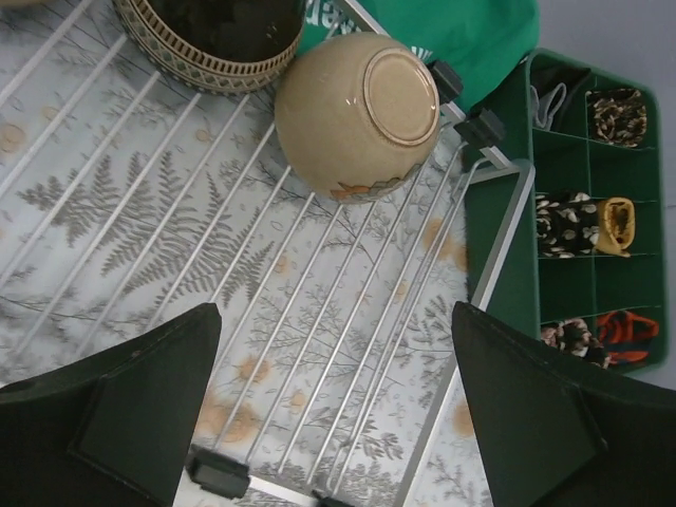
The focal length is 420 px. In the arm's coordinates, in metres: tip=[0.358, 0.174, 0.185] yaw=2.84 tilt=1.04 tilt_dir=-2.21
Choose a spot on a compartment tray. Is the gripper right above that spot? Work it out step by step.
Compartment tray: at (525, 317)
Where the gripper would land: (221, 301)
Offset right in the picture: about 0.237 m
Offset up in the picture: about -0.015 m
Picture right, in the arm's axes = (cos(yaw), sin(yaw)) = (cos(2.84), sin(2.84)) = (-0.955, 0.297)
Picture up, in the arm's axes = (-sin(yaw), cos(yaw)) = (-0.297, -0.955)
Move = offset right * picture right + offset up * picture up = 0.237 * (-0.955, 0.297) + (-0.015) * (-0.297, -0.955) = (-0.222, 0.085) m
Goal = tip + move = (0.358, 0.174) + (-0.222, 0.085) = (0.136, 0.259) m
Distance to move = sqrt((-0.222)^2 + 0.085^2) = 0.238 m
Lined up (within 0.02 m)? 0.238 >= 0.02, so no
